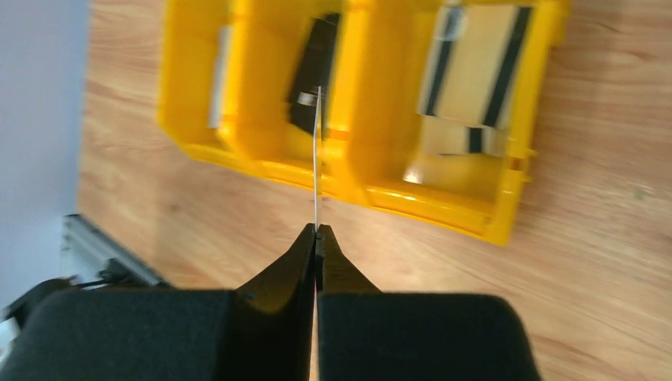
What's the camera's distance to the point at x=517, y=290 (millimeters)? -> The point at x=517, y=290 sits about 255 millimeters away.
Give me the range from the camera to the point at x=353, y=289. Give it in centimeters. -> Roughly 8 centimeters from the viewpoint.
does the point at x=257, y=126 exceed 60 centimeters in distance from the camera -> no
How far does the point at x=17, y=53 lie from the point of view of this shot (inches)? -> I'd say 23 inches.
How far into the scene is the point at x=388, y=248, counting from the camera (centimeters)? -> Its depth is about 31 centimeters.
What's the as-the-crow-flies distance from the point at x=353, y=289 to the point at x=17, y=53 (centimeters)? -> It's about 80 centimeters.
